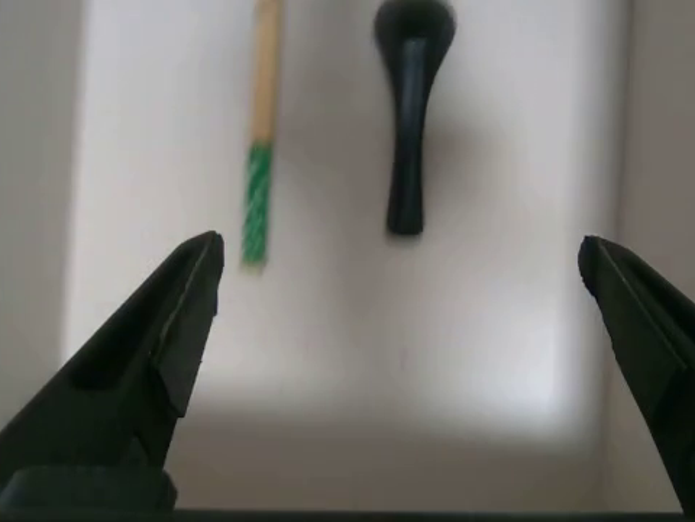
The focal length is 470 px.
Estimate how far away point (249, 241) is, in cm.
28.0
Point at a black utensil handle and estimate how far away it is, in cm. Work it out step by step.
Location: (406, 203)
Opposite edges: (405, 234), (410, 40)
Size in pixels = √((410 - 405)² + (234 - 40)²) = 194 px
True size ≈ 10.8 cm
Depth = focal length × true size / size in pixels = 470 × 10.8 / 194 = 26.2 cm
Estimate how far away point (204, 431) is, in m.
0.286
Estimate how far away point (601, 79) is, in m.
0.269
